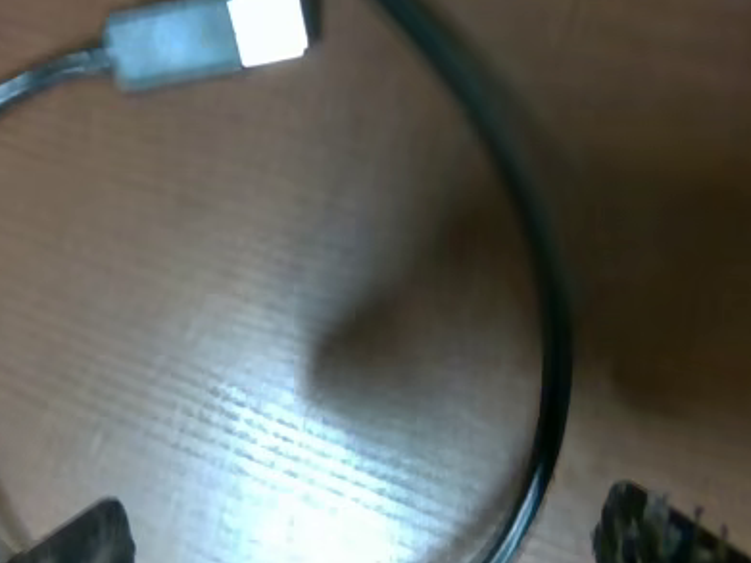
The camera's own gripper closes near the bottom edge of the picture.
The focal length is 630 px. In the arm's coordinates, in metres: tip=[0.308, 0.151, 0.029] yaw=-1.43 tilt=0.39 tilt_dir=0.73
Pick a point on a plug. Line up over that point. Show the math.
Plug: at (212, 33)
Going straight down, the gripper lands at: (390, 477)
Error right in the picture ≈ -0.035 m
Error up in the picture ≈ 0.090 m
Picture right, in the arm's axes = (cos(yaw), sin(yaw)) = (cos(-1.43), sin(-1.43)) = (0.140, -0.990)
Picture up, in the arm's axes = (-sin(yaw), cos(yaw)) = (0.990, 0.140)
Move = error right × picture right + error up × picture up = -0.035 × (0.140, -0.990) + 0.090 × (0.990, 0.140) = (0.084, 0.047) m
Goal = tip + move = (0.308, 0.151) + (0.084, 0.047) = (0.392, 0.198) m
Distance to move = √(0.084² + 0.047²) = 0.096 m
Lined up before the move (within 0.02 m)? 0.096 ≥ 0.02, so no
